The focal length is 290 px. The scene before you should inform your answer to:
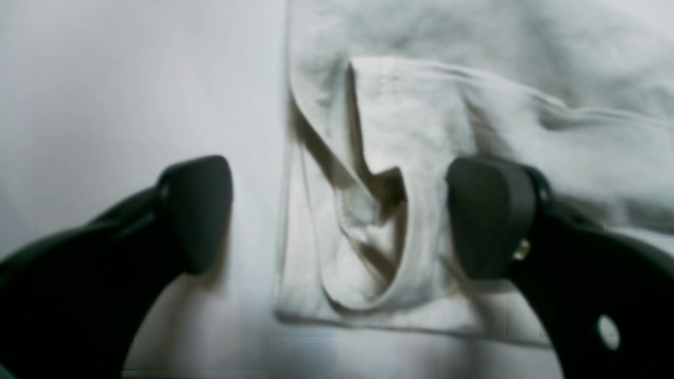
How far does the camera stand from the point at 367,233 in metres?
0.100

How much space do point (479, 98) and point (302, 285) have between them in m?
0.090

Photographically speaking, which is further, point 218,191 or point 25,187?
point 25,187

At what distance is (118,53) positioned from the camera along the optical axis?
0.113 metres

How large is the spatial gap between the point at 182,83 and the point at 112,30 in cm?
3.4

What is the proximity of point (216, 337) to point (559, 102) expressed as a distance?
168mm

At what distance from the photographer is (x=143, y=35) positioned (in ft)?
0.366

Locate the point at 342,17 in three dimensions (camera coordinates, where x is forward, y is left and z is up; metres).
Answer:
(0.094, 0.000, 0.058)

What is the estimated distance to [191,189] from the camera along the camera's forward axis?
74 millimetres

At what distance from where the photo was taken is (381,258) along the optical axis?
10.0 centimetres

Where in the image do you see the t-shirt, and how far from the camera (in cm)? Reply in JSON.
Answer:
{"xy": [410, 115], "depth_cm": 9.7}

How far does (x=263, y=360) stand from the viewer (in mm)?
134

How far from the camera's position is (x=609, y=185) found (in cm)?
9.4

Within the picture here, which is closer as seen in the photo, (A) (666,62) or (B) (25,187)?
(A) (666,62)

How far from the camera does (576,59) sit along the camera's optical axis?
9.2 centimetres

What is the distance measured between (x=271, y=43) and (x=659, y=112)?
13.7cm

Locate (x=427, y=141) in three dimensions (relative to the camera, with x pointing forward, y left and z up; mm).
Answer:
(97, -29, 17)

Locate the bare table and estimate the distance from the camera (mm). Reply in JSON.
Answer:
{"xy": [131, 79], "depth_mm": 115}
